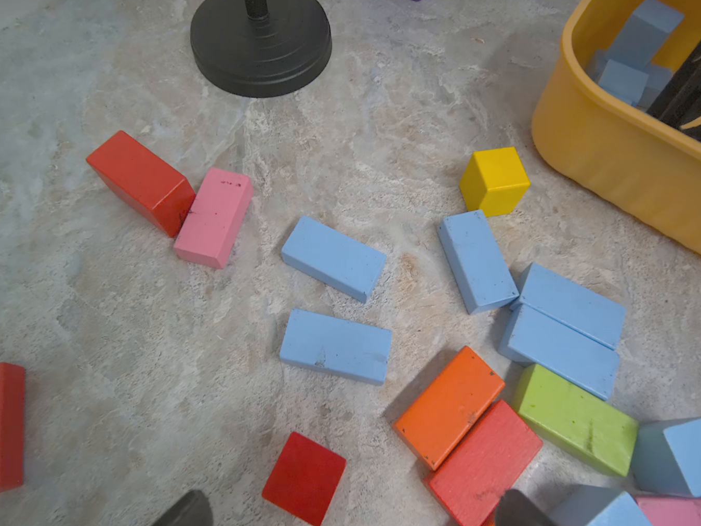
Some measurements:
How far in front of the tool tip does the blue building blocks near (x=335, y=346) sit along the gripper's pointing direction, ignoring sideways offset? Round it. 10 cm.
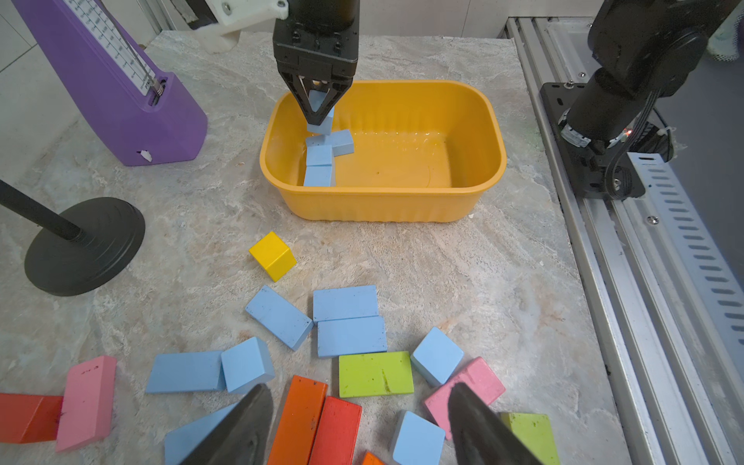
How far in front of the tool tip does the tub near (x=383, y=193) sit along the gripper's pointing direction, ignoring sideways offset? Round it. 16 cm.
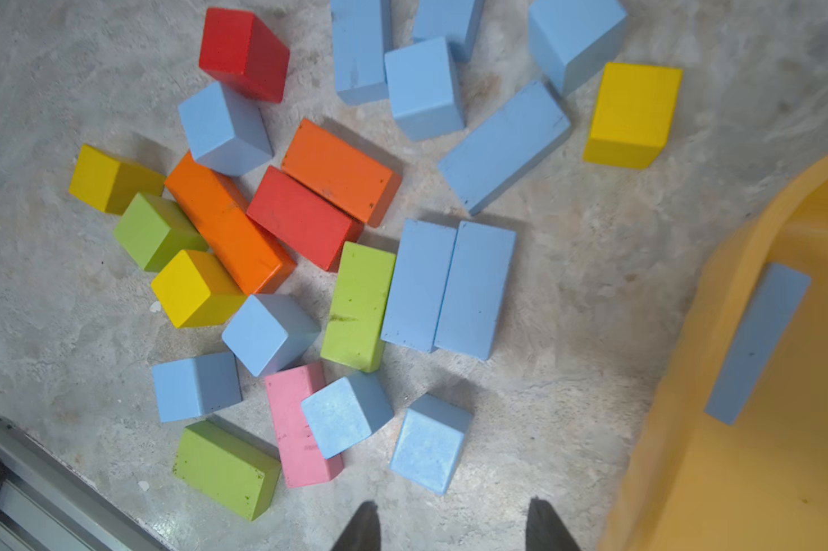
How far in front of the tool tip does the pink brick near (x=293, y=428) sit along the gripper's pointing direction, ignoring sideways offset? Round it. 10 cm.
